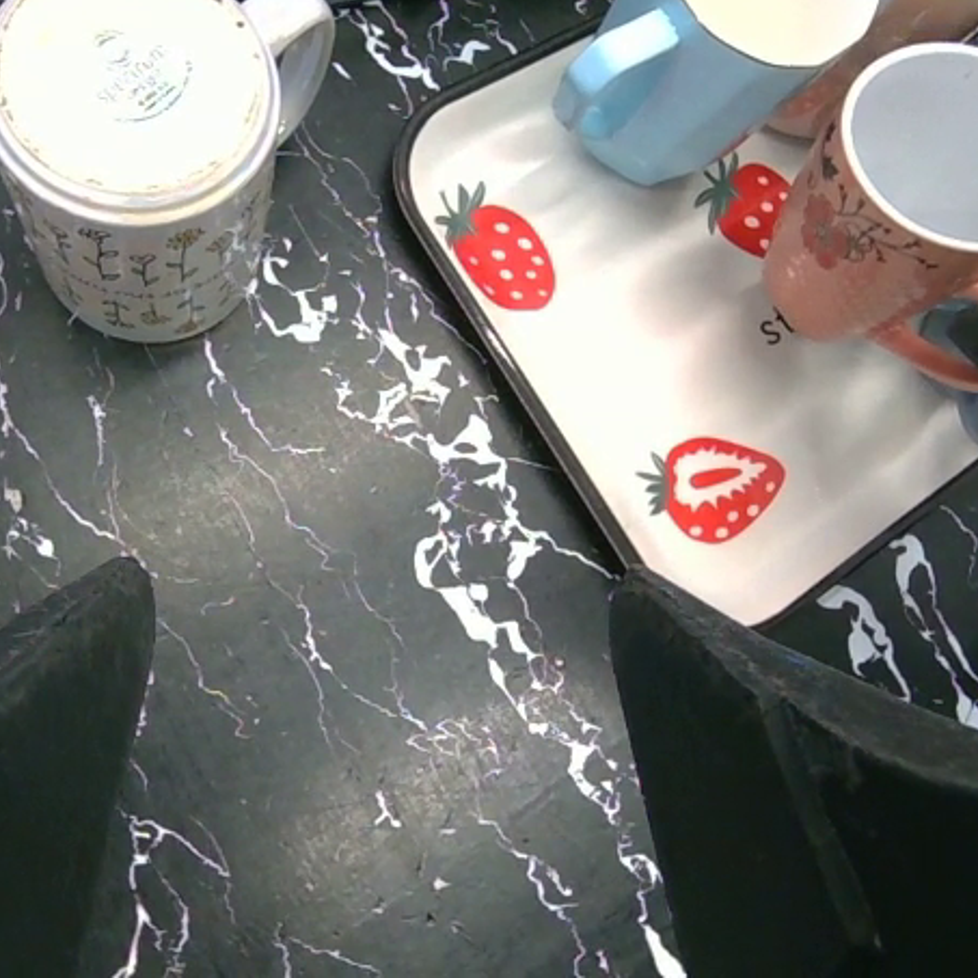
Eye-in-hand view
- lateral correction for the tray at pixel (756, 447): right: 163 mm
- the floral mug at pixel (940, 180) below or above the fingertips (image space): above
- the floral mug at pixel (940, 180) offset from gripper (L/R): right: 210 mm
